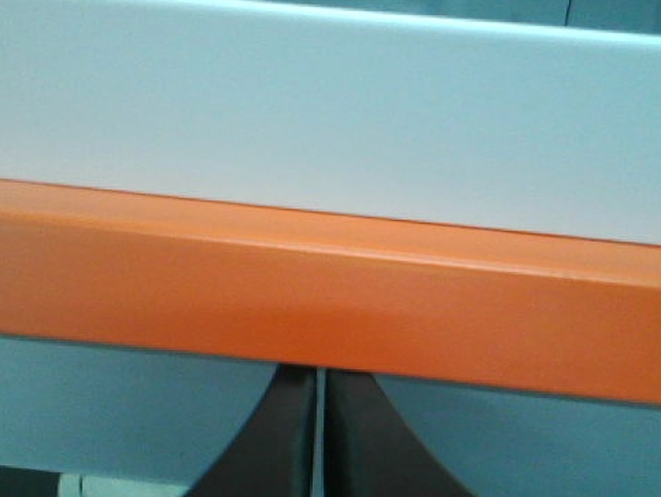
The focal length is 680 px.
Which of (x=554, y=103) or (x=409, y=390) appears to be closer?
(x=554, y=103)

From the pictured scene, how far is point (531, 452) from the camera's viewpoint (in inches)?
5.69

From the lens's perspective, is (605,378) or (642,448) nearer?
(605,378)

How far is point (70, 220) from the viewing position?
0.116 metres

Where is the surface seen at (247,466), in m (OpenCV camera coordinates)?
(-0.009, 0.025, 0.077)

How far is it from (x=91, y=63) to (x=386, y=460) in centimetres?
9.0

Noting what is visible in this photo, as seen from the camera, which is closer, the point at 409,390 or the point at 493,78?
the point at 493,78

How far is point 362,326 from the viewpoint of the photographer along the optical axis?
0.380 ft

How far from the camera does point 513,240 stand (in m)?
0.122

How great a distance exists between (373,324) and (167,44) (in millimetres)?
62

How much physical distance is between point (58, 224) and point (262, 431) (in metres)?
0.055

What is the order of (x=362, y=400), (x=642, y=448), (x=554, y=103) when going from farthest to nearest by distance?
(x=642, y=448), (x=554, y=103), (x=362, y=400)

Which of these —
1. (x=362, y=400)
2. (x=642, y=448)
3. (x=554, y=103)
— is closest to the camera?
(x=362, y=400)

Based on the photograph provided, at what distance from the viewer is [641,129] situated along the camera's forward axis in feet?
0.399

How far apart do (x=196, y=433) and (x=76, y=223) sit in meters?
0.058

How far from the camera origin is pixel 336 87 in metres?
0.121

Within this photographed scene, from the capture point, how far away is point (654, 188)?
0.126 m

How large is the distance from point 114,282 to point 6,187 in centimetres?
3.2

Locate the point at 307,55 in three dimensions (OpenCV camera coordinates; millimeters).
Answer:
(-4, -34, 119)

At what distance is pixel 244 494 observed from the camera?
0.232 ft

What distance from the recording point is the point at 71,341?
0.120m

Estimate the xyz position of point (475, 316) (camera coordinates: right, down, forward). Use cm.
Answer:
(2.5, 1.2, 11.8)

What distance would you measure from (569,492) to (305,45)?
0.108 m
